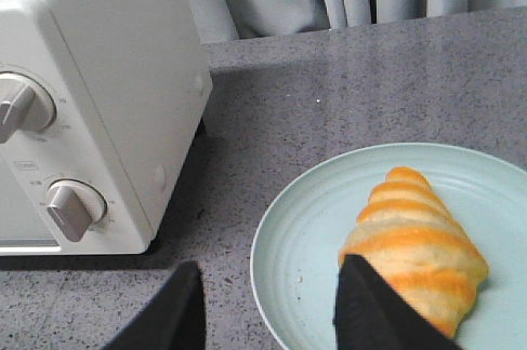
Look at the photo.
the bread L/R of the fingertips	Right.
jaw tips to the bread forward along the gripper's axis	162 mm.
